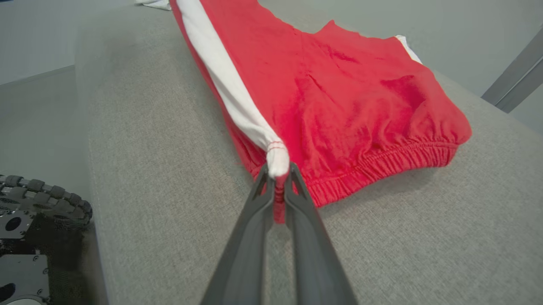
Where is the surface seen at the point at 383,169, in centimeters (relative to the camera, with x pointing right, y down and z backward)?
(7.8, 1.2, -14.6)

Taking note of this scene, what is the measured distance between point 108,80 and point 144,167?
172 mm

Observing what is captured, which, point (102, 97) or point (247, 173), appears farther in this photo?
point (102, 97)

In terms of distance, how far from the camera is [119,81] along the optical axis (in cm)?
26.6

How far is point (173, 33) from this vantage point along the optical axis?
13.08 inches

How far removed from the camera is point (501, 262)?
0.133 m

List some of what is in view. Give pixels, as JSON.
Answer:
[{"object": "garment", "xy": [348, 98]}]

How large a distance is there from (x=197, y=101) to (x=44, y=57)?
0.982 m

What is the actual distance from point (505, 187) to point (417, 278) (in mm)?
130

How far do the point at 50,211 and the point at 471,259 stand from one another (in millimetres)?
603

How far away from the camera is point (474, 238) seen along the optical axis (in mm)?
142

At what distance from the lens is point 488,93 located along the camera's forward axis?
47.1cm

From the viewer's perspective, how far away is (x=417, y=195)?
0.532 ft

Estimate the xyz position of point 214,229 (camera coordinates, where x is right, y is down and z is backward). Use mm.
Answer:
(-41, 56, -150)

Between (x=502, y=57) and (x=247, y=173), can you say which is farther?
(x=502, y=57)

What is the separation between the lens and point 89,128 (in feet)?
0.751

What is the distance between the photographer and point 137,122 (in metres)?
0.220

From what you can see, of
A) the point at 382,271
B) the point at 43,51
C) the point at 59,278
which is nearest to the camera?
the point at 382,271
